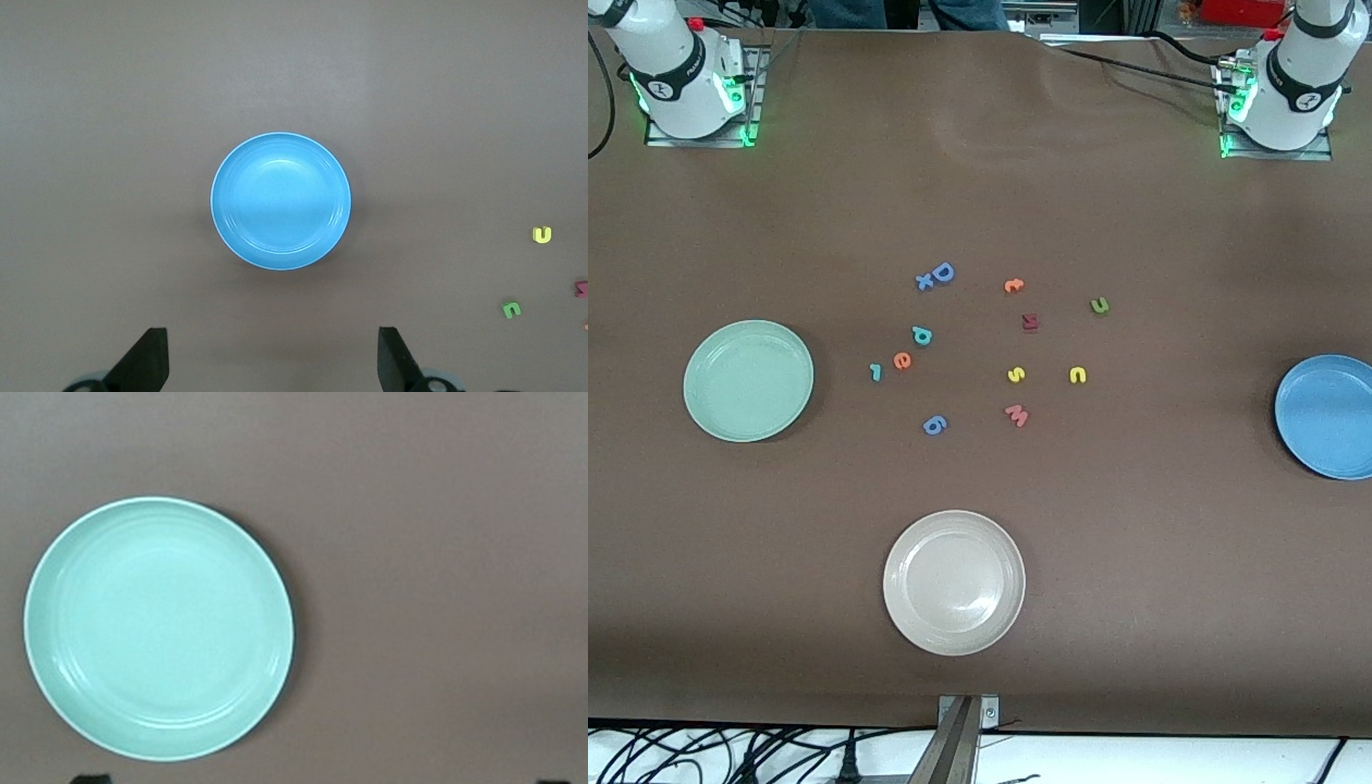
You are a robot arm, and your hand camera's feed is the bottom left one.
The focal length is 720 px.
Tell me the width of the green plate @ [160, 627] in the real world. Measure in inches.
My estimate is 7.9 inches.
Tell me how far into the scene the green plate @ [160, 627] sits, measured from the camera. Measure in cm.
About 54.6 centimetres.
